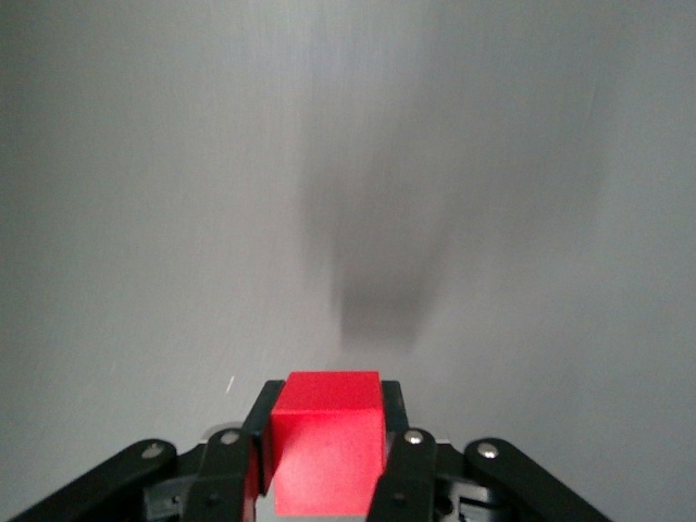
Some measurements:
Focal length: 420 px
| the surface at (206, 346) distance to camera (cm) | 22 |
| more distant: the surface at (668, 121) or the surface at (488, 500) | surface at (668, 121) |
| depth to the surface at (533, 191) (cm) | 20 |
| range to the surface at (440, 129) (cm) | 20 |
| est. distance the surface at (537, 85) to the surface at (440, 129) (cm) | 5 |
